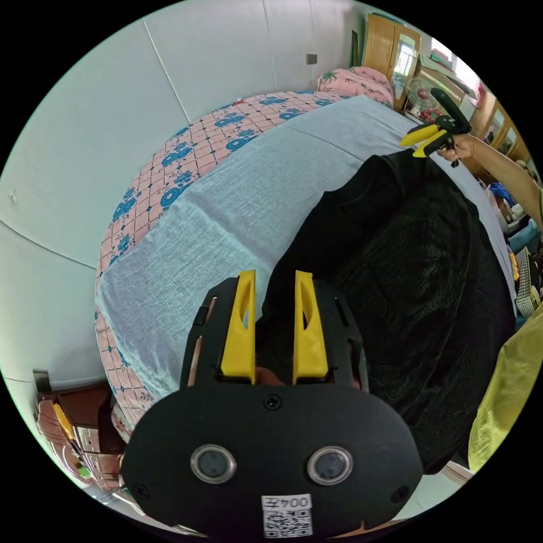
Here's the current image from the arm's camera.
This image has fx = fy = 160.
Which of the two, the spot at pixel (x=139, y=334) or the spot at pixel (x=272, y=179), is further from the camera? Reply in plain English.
The spot at pixel (x=272, y=179) is deeper.

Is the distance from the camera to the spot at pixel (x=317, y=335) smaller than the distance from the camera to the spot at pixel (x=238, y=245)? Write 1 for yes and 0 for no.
1

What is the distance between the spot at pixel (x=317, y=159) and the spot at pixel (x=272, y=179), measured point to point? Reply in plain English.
I get 4.4in.

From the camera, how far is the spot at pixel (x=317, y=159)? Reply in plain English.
That's 10.9in.

